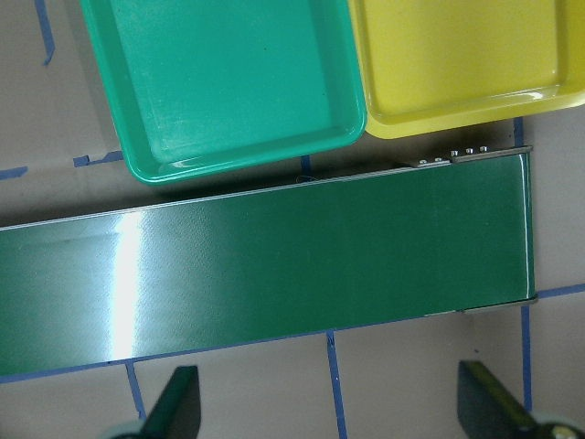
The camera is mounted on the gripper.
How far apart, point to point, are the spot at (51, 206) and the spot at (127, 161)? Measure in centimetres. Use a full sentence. distance from the spot at (51, 206) to the spot at (127, 161) is roughly 11.2 cm
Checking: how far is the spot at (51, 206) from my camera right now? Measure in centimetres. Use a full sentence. In this image, the depth of the spot at (51, 206) is roughly 47.0 cm.
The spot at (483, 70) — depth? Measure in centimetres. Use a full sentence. The spot at (483, 70) is at a depth of 44.7 cm.
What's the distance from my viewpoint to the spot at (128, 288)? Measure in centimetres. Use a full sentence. From the look of it, the spot at (128, 288) is 41.9 cm from the camera.
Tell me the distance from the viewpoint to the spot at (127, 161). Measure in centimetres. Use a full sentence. The scene depth at the spot at (127, 161) is 43.7 cm.
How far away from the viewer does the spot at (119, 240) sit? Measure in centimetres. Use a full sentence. The camera's distance to the spot at (119, 240) comes out to 40.9 cm.
